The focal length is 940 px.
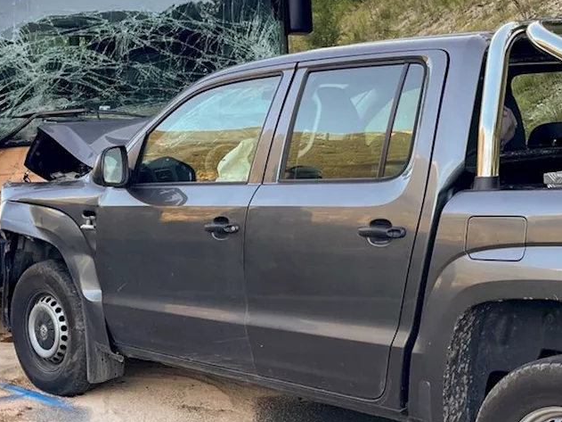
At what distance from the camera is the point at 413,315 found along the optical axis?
3.38 meters

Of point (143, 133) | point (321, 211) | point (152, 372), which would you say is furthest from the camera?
point (152, 372)

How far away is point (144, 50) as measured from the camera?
654 cm

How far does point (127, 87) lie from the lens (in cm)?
651

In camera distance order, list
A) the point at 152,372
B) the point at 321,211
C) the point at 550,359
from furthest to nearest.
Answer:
the point at 152,372 > the point at 321,211 > the point at 550,359

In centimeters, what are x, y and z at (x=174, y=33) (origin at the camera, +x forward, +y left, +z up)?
(662, 76, 126)

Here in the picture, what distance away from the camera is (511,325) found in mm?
3313

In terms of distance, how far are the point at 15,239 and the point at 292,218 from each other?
7.95ft

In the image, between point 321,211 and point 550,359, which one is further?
point 321,211

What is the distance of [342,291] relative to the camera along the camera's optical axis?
3.59 metres

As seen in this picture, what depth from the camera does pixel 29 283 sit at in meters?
5.26

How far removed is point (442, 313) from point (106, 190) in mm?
2105

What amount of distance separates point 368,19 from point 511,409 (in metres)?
21.2

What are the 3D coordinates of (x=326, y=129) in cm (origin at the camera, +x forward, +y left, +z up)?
(385, -19, 33)

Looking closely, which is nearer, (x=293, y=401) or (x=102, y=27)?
(x=293, y=401)

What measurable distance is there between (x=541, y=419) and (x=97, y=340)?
2501mm

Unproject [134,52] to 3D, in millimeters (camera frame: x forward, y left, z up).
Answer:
(6521, 1025, 1107)

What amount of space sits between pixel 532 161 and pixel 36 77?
3765 mm

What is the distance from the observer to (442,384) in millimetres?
3319

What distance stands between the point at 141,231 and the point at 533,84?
2198 mm

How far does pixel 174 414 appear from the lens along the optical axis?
477cm

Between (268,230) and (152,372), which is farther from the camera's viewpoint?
(152,372)

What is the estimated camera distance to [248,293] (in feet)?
13.1
